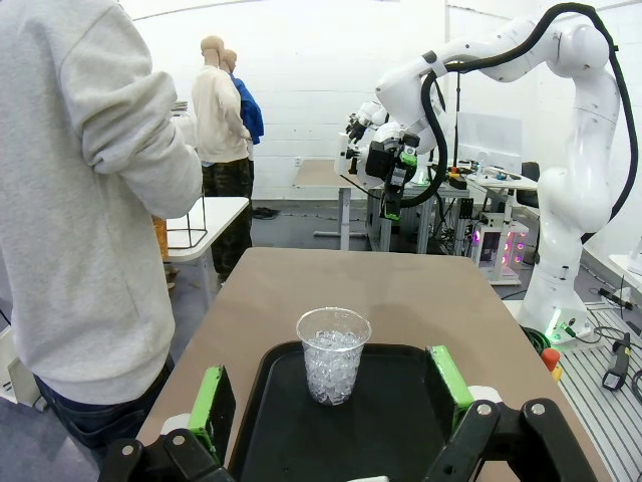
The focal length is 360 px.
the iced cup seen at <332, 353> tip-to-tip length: 12.0 cm
